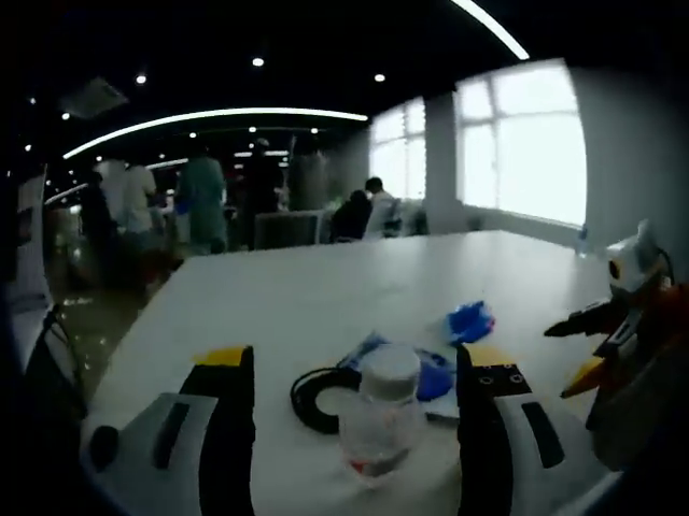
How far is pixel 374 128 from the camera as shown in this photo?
4253 millimetres

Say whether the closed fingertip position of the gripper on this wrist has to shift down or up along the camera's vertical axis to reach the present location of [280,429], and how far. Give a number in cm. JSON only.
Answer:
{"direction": "down", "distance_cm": 16.0}

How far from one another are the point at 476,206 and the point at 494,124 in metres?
1.085

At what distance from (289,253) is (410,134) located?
3351mm

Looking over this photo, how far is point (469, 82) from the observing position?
2.090m

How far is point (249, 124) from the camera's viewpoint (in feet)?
14.025

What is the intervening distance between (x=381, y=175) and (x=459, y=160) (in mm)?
1898

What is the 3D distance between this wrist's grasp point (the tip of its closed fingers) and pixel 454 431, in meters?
0.218

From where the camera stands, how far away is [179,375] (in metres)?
0.243

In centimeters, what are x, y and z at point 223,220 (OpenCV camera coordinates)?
(-117.8, -28.9, 182.1)

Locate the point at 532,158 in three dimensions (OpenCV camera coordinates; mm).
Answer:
(1882, -990, 1691)

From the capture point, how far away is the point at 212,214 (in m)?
1.690

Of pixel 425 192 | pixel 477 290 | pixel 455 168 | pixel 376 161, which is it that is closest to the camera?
pixel 477 290

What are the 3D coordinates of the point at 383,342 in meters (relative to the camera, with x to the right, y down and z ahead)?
(0.052, 0.152, 0.365)

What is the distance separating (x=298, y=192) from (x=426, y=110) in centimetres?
247.6

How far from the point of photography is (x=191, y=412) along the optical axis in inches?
1.88

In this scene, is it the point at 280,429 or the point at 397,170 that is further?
the point at 397,170

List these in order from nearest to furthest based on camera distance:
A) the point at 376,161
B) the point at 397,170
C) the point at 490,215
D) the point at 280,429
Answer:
the point at 280,429
the point at 490,215
the point at 397,170
the point at 376,161

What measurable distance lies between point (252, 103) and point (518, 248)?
15.386ft

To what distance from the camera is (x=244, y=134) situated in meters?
4.414

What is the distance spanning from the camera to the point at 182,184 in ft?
4.914

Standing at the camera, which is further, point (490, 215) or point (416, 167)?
point (416, 167)

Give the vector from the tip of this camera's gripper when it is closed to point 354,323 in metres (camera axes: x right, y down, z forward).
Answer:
(0.006, 0.095, 0.333)

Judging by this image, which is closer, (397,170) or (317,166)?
(317,166)

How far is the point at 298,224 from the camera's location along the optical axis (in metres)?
1.365

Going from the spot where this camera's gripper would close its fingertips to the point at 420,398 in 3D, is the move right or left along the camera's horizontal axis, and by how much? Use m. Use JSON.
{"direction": "right", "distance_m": 0.091}

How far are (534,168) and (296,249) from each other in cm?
241.7
